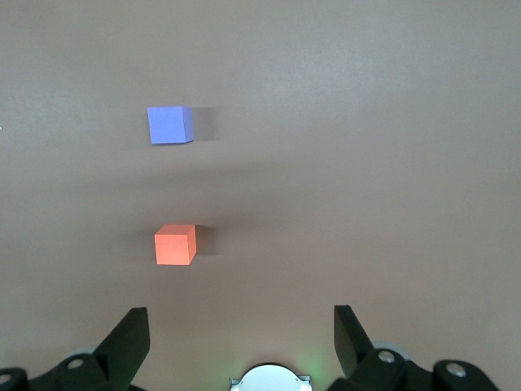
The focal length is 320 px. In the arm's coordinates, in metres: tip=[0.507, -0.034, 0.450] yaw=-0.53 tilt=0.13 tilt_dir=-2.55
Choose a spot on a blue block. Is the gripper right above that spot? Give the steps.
Blue block: at (171, 124)
Spot straight below the gripper: (268, 172)
Gap right in the picture ~ -0.160 m
Gap up in the picture ~ 0.093 m
Picture right, in the arm's axes = (cos(yaw), sin(yaw)) = (cos(-0.53), sin(-0.53)) = (0.863, -0.506)
Picture up, in the arm's axes = (-sin(yaw), cos(yaw)) = (0.506, 0.863)
Move = gap right * picture right + gap up * picture up = -0.160 * (0.863, -0.506) + 0.093 * (0.506, 0.863) = (-0.091, 0.161) m
Target = tip + move = (0.507, -0.034) + (-0.091, 0.161) = (0.416, 0.127) m
Distance to move = sqrt((-0.091)**2 + 0.161**2) = 0.185 m
Lined up (within 0.02 m)? 0.185 >= 0.02, so no
